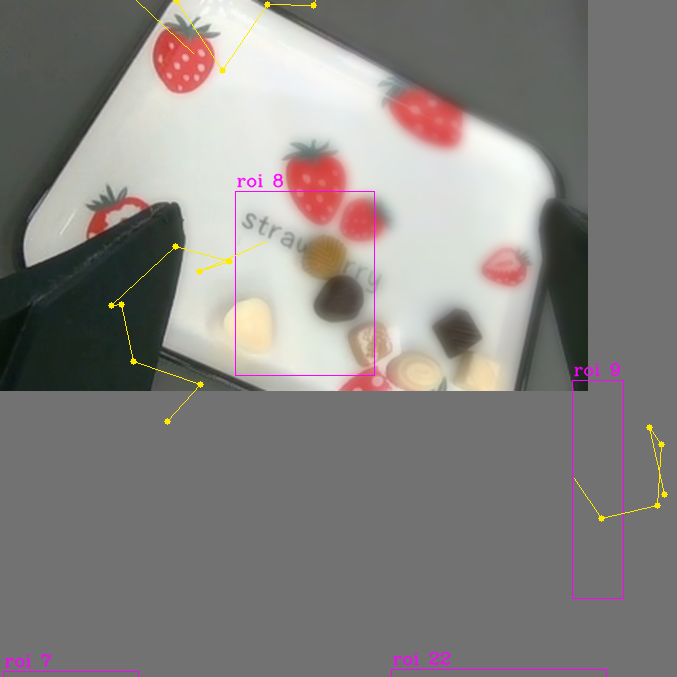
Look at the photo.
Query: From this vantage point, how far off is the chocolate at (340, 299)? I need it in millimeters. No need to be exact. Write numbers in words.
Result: Four hundred twenty-one millimetres.
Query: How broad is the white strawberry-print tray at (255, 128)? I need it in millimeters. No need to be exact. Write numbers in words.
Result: Three hundred fifty-one millimetres.
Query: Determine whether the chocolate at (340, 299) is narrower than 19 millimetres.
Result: Nope.
